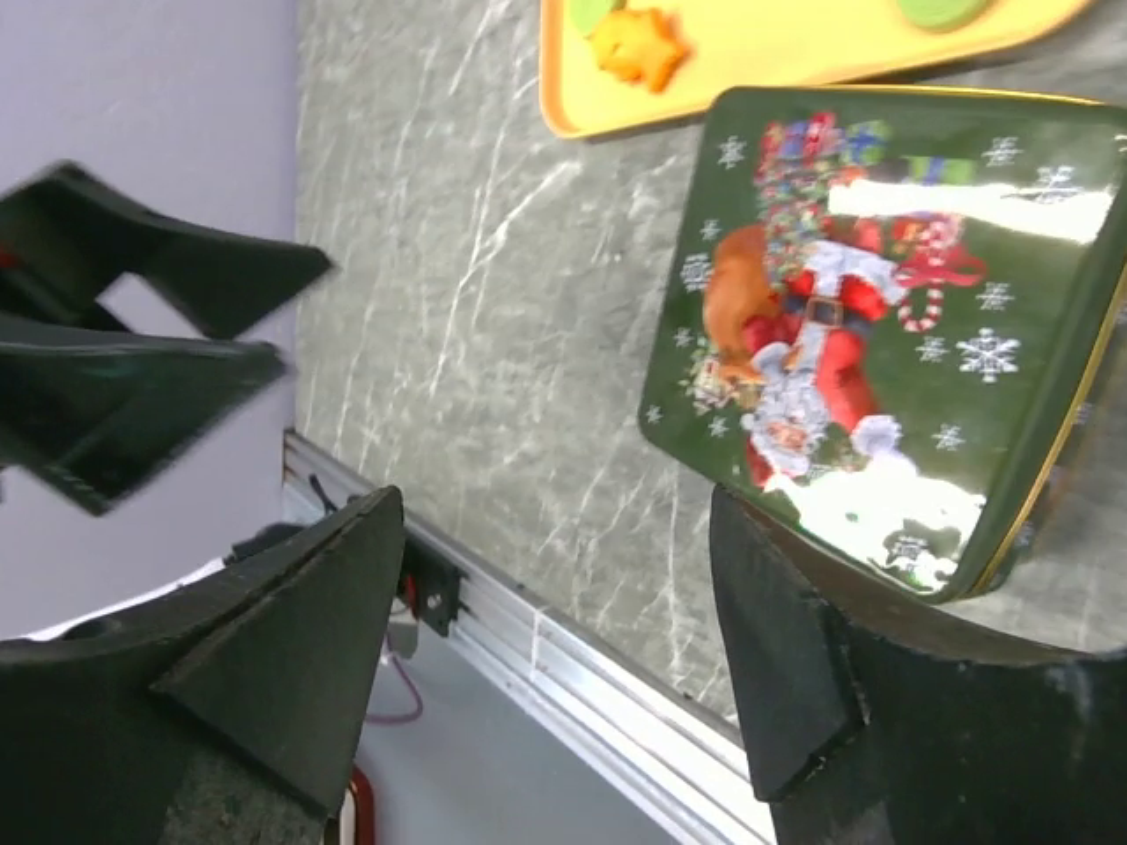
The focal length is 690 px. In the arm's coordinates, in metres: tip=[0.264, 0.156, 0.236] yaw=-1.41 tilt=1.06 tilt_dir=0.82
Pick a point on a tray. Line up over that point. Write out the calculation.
Tray: pixel (742, 43)
Where the gripper would land: (884, 435)
Gap right in the picture: about -0.109 m
Gap up in the picture: about 0.186 m
Picture right, in the arm's axes = (cos(yaw), sin(yaw)) = (cos(-1.41), sin(-1.41)) = (0.160, -0.987)
Picture up, in the arm's axes = (-sin(yaw), cos(yaw)) = (0.987, 0.160)
Move = gap right * picture right + gap up * picture up = -0.109 * (0.160, -0.987) + 0.186 * (0.987, 0.160) = (0.166, 0.137) m
Target = tip + move = (0.264, 0.156) + (0.166, 0.137) = (0.430, 0.293) m
Length of the move = sqrt(0.166^2 + 0.137^2) = 0.215 m
Lined up before moving (within 0.02 m)? 0.215 >= 0.02, so no
